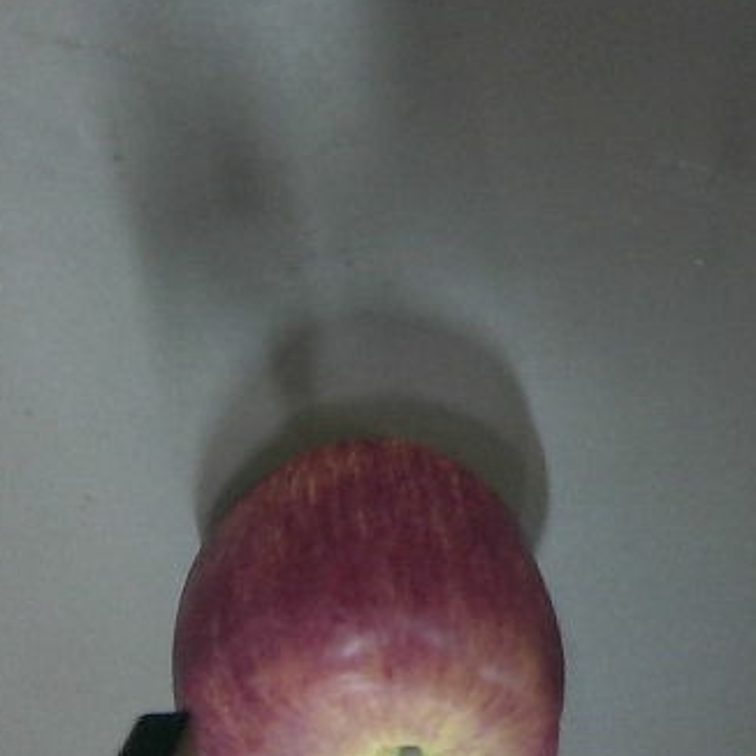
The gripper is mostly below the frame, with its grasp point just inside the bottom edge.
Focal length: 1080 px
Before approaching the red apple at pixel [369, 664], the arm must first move 0.023 metres left and 0.002 metres up.
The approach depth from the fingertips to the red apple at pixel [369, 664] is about 0.020 metres.
